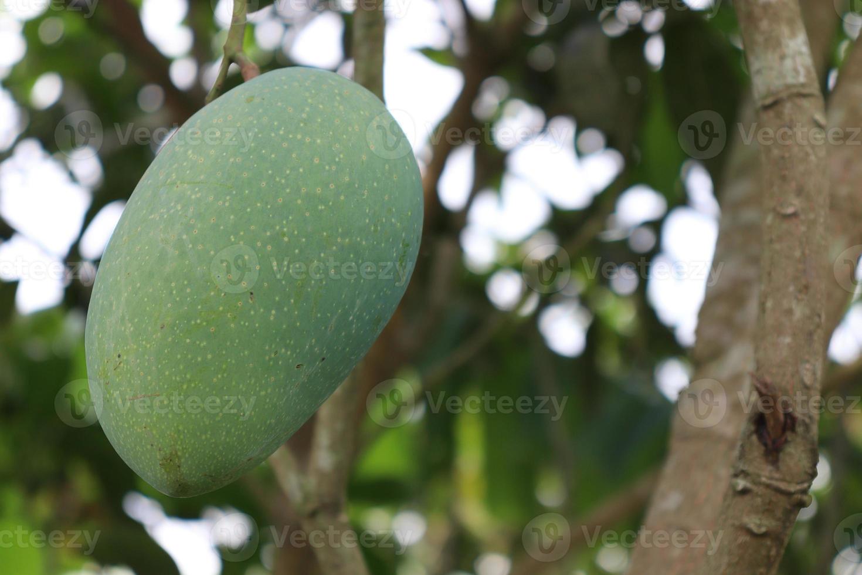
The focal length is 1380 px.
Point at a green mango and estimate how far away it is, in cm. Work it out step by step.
Location: (251, 274)
Endpoints: (141, 474), (357, 84)
Span in the image = sqrt((357 - 141)^2 + (474 - 84)^2) = 446 px
Actual span: about 12.0 cm
Depth = focal length * actual span / span in the image = 1380 * 12.0 / 446 = 37.1 cm
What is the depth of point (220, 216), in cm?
36.2
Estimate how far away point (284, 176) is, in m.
0.37
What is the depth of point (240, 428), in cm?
36.8
